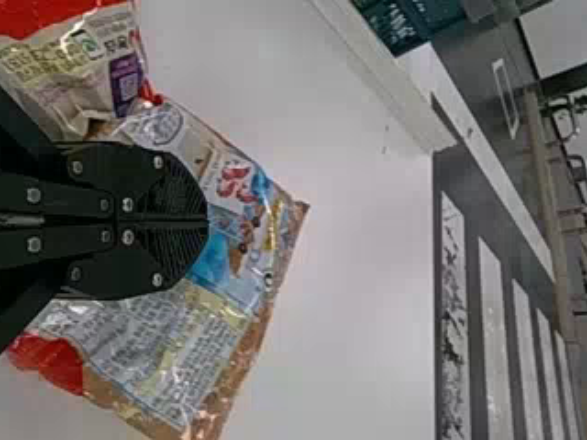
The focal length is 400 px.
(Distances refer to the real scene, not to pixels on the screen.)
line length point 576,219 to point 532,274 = 96.6 inches
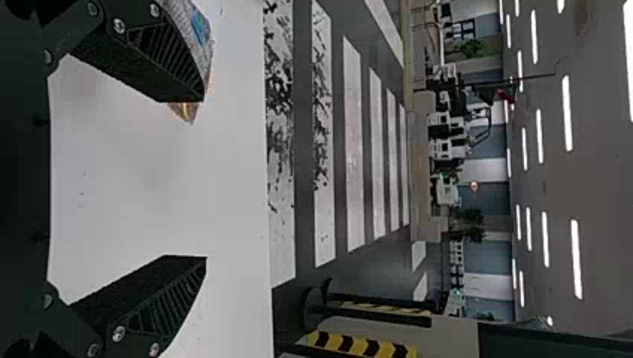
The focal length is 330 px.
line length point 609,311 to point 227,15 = 214.0 inches
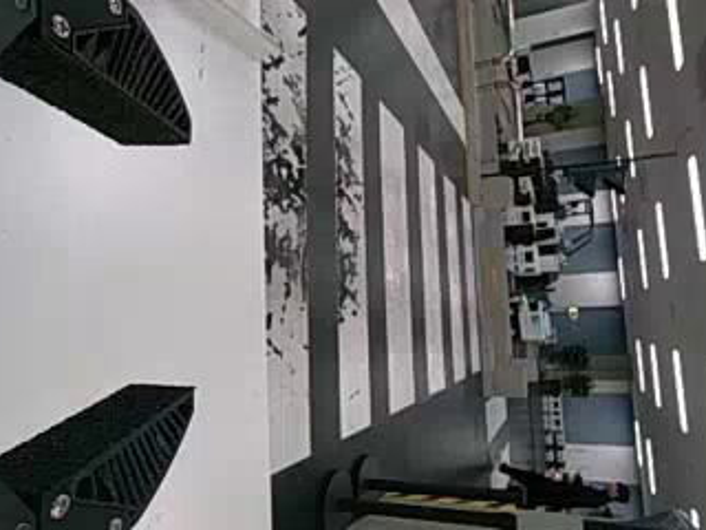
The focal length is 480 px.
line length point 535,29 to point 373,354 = 506.7 inches
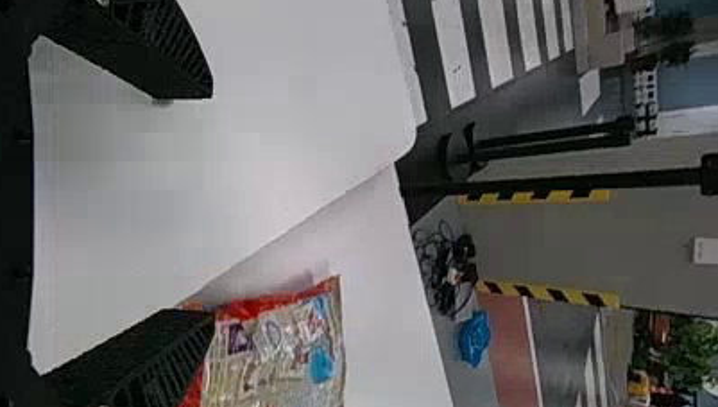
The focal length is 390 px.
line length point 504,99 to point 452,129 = 39.3 inches
